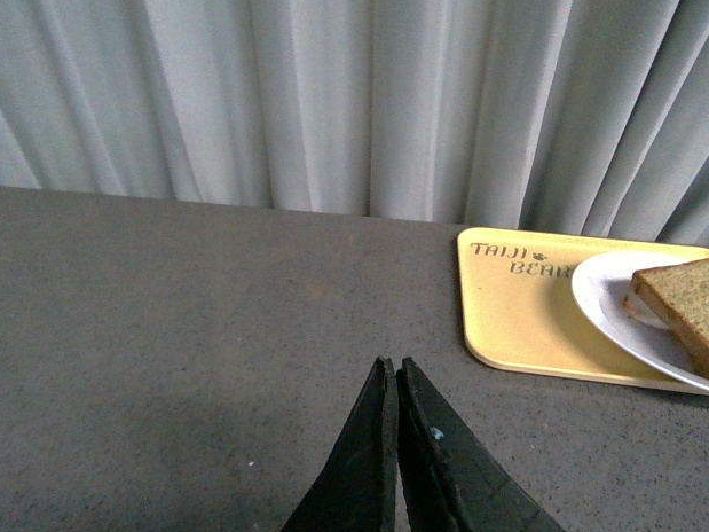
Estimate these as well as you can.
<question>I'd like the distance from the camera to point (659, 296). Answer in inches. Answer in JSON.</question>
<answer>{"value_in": 14.8}</answer>
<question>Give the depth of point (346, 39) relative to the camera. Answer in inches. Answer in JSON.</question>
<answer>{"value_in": 19.7}</answer>
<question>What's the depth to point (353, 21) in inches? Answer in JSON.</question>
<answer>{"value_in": 19.3}</answer>
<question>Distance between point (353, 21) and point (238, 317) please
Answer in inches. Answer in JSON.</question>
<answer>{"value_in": 13.1}</answer>
